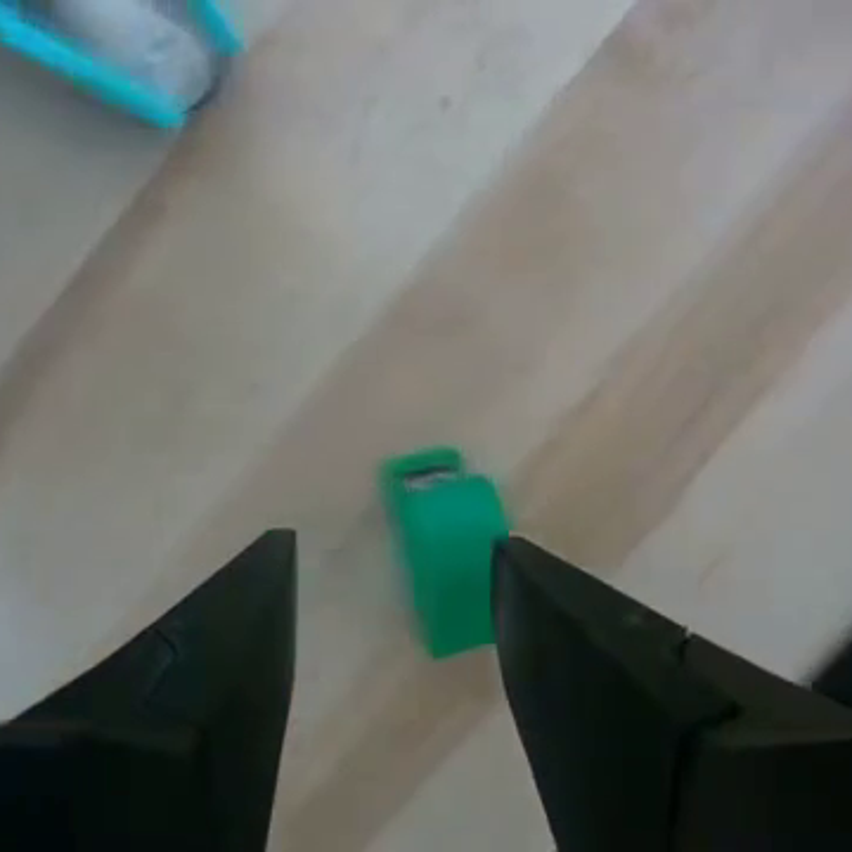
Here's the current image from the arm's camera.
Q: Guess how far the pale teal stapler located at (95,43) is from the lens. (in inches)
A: It's about 4.6 in away.
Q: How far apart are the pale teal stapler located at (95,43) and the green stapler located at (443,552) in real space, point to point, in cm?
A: The distance is about 9.9 cm.
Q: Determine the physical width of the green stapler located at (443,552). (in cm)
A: Around 2.0 cm across.
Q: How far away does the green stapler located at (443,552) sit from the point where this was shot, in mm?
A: It's about 134 mm away.
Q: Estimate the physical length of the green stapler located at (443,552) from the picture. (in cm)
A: Best guess, 3.8 cm.
